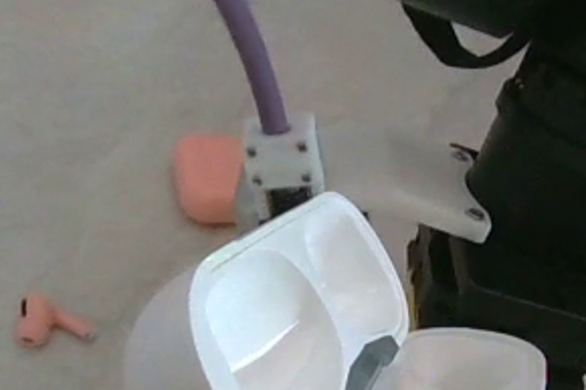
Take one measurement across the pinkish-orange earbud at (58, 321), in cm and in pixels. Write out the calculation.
Actual size ≈ 2.7 cm
Edges: (19, 321), (87, 321)
Apparent size = 87 − 19 = 68 px
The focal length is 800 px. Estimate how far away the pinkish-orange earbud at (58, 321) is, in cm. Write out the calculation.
Depth = focal length × actual size / apparent size = 800 × 2.7 / 68 = 31.8 cm
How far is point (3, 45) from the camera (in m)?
0.463
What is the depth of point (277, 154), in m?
0.219
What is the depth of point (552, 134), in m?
0.226
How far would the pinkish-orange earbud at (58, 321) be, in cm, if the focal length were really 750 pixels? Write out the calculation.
Depth = focal length × actual size / apparent size = 750 × 2.7 / 68 = 29.8 cm
